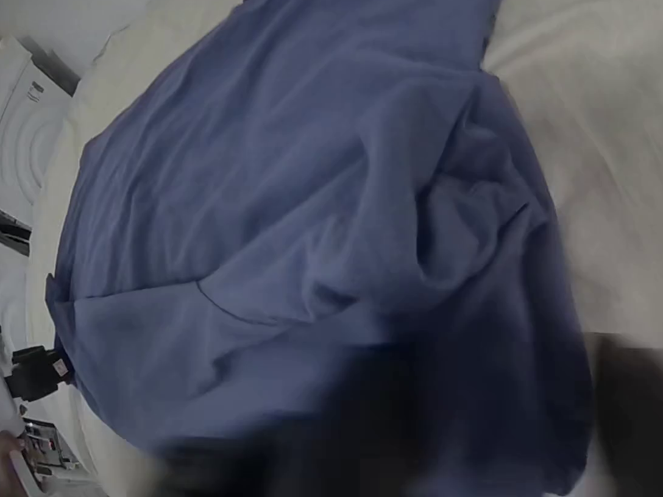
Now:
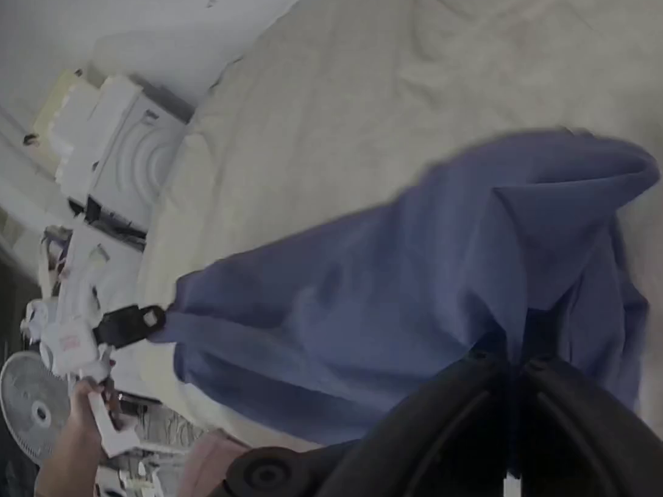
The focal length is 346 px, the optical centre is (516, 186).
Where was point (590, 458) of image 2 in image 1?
on the gripper
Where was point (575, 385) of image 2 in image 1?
on the gripper
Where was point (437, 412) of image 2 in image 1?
on the gripper
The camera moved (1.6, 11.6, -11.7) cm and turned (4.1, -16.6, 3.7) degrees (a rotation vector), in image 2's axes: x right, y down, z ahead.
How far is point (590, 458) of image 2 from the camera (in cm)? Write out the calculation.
Same point in image 1: it moves with the camera, so can't triangulate
Estimated depth: about 5.2 cm
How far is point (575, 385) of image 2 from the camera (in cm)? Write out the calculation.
Same point in image 1: it moves with the camera, so can't triangulate
Estimated depth: about 7.4 cm
